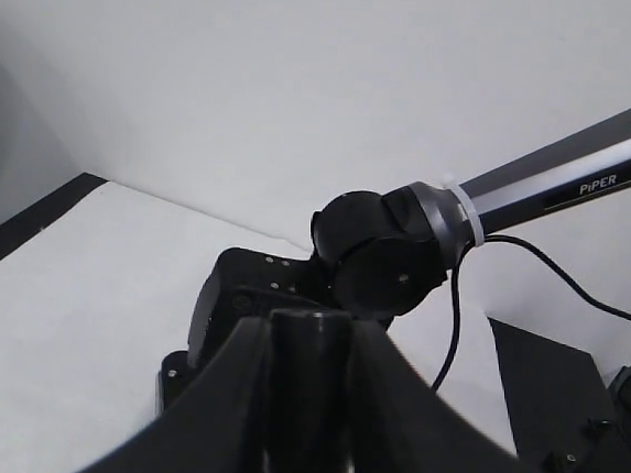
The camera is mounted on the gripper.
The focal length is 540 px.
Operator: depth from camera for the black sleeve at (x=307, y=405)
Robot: Roughly 10.4 centimetres
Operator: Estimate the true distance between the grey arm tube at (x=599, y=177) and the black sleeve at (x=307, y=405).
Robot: Roughly 32.8 centimetres
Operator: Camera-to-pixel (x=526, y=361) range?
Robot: Roughly 71.5 centimetres
